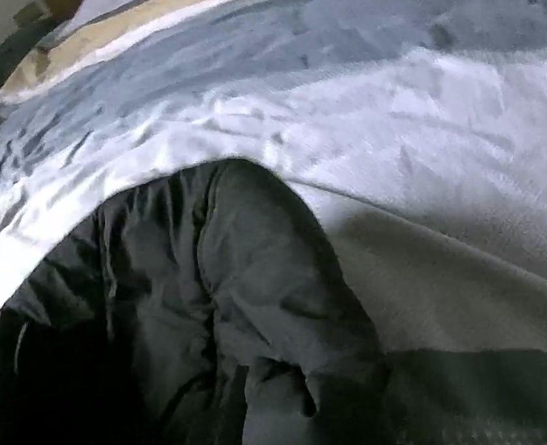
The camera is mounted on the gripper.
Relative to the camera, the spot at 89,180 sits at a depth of 18.1 in.
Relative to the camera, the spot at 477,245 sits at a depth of 9.0 in.
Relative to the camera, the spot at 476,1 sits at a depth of 16.5 in.
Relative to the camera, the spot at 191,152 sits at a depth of 15.9 in.
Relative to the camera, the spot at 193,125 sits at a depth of 17.1 in.
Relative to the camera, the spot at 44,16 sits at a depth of 51.2 in.
